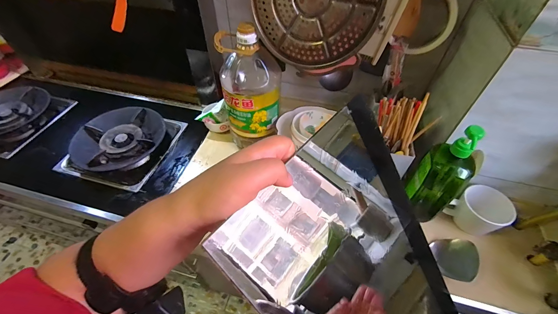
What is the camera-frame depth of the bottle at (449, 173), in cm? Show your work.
Opposite edges: (482, 127), (413, 211)
Actual size across the view ≈ 23.4 cm
Apparent size = √((482 − 413)² + (211 − 127)²) = 109 px
Focal length ≈ 260 px
Depth = focal length × actual size ÷ apparent size = 260 × 23.4 ÷ 109 = 55.8 cm
